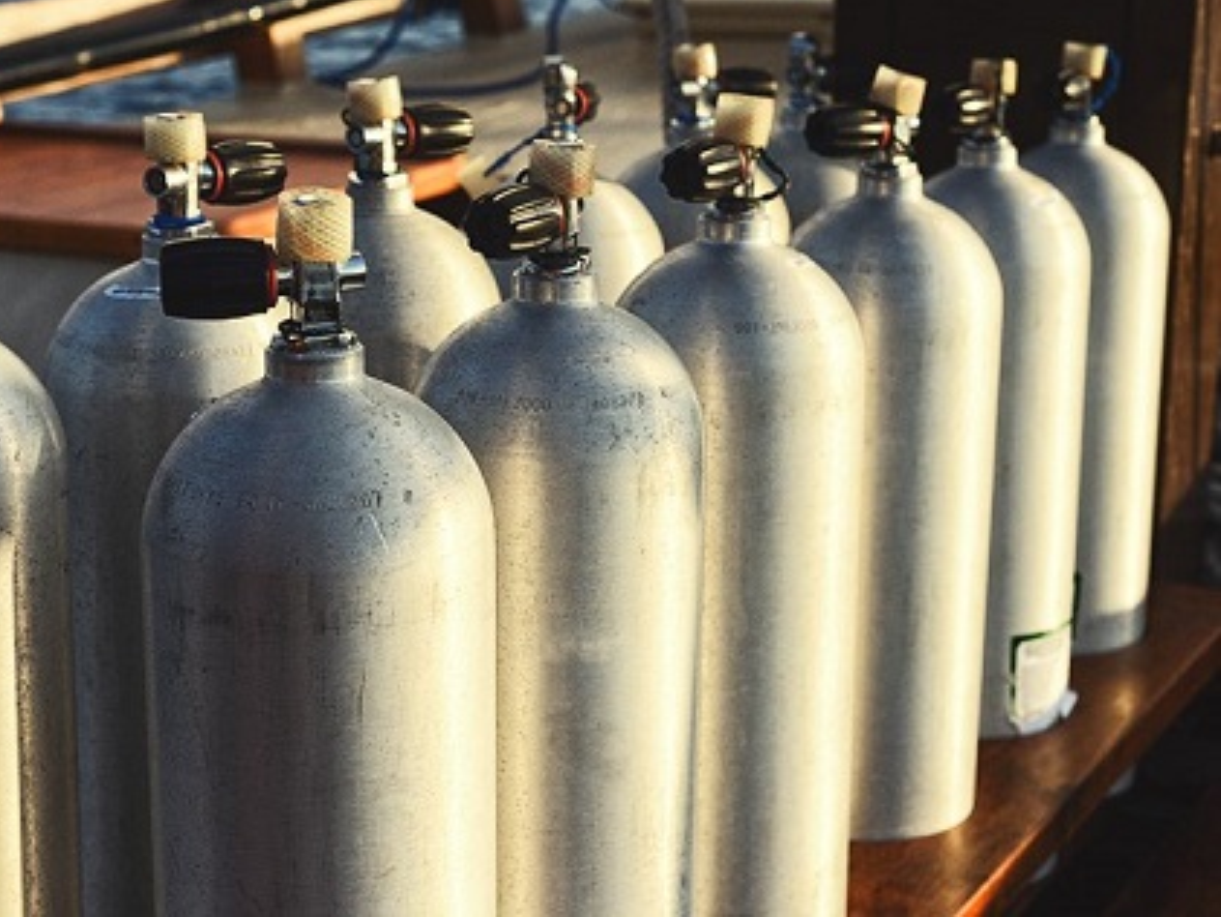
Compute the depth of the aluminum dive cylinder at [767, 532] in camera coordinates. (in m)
Close to 2.70 meters.

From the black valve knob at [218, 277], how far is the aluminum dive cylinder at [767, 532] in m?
0.52 meters

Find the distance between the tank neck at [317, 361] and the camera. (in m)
About 2.32 meters from the camera.

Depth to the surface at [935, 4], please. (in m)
That's 3.88 meters.

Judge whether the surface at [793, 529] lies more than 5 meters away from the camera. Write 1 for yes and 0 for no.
0

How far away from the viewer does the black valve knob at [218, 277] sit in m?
Around 2.34 meters.

